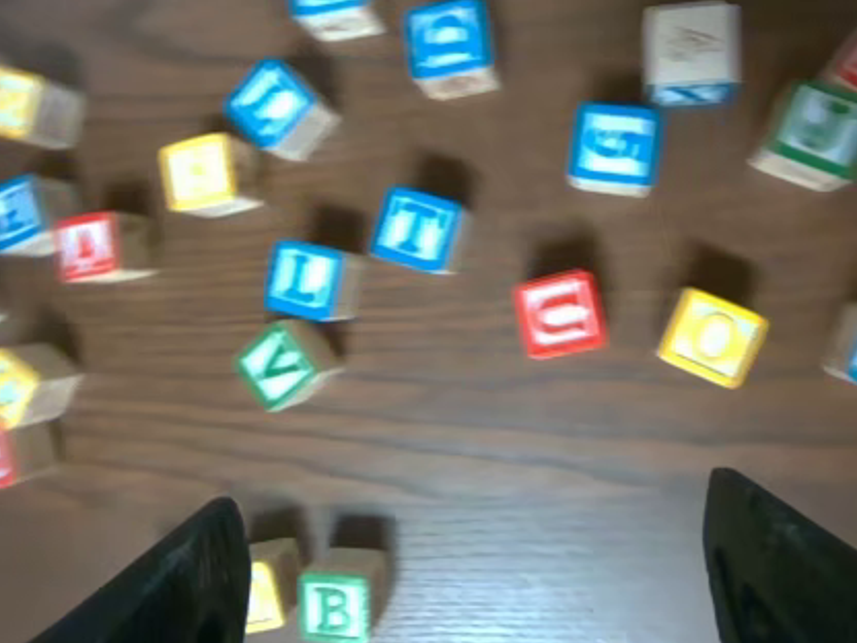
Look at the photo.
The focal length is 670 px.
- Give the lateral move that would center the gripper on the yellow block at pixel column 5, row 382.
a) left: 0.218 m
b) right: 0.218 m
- a
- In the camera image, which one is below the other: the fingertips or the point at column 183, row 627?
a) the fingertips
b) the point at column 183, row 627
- b
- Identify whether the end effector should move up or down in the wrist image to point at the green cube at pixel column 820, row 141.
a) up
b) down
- a
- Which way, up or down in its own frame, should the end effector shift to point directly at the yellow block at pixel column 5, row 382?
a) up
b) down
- b
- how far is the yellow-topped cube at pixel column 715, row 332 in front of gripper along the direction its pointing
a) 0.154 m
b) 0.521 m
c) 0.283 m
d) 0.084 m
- a
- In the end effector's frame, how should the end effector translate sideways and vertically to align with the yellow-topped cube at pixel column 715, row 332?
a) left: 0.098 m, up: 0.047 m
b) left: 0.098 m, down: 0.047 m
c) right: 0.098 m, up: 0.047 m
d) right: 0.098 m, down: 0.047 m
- d
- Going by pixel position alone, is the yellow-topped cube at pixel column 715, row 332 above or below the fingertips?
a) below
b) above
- b
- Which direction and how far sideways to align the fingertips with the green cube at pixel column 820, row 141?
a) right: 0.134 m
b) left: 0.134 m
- a
